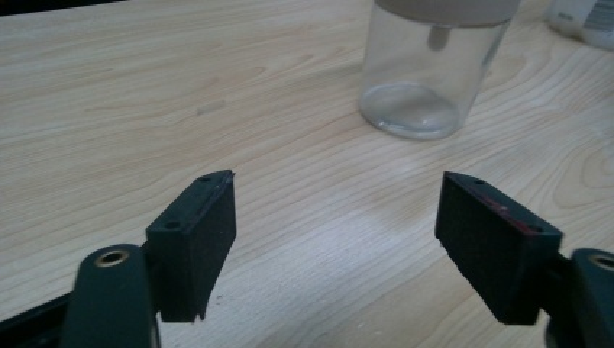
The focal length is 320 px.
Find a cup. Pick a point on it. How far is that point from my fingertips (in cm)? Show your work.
Where the fingertips would meet: at (334, 195), depth: about 11.4 cm
Cup: at (426, 68), depth: about 17.8 cm
Ahead = object depth - fingertip depth = 17.8 - 11.4 = 6.4 cm
Right of the fingertips: about 5.8 cm
Down from the fingertips: about -6.8 cm
Total distance = sqrt(ahead^2 + right^2 + down^2) = sqrt(6.4^2 + 5.8^2 + (-6.8)^2) = 11.0 cm
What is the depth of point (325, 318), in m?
0.130
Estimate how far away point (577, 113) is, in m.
0.239
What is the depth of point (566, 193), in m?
0.182
